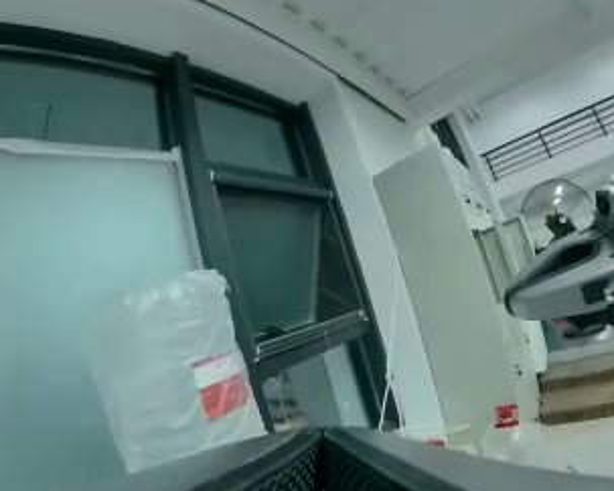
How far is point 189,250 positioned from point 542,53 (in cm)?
298.7

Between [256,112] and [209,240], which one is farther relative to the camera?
[256,112]

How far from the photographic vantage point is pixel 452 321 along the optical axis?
4.705ft

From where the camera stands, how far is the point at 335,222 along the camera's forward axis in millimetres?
1842

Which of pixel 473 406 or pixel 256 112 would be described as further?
pixel 256 112

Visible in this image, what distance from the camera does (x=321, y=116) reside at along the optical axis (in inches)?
78.43

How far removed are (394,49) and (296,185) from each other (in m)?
1.463

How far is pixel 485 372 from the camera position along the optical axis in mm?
1304

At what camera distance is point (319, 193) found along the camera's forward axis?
1.776 metres

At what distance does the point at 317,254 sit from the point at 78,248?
1.279 meters

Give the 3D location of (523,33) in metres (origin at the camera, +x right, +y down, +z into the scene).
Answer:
(1.789, -1.840, 2.028)

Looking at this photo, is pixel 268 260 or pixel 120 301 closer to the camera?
pixel 120 301

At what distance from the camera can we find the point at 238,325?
3.644 ft

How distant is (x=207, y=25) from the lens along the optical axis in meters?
1.291

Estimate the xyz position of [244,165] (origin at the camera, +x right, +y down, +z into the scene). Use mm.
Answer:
(-352, -456, 1708)

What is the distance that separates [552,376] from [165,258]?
103.29 inches

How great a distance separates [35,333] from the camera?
69.5 cm

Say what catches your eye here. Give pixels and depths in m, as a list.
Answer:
- bottle (505, 435): 1.038 m
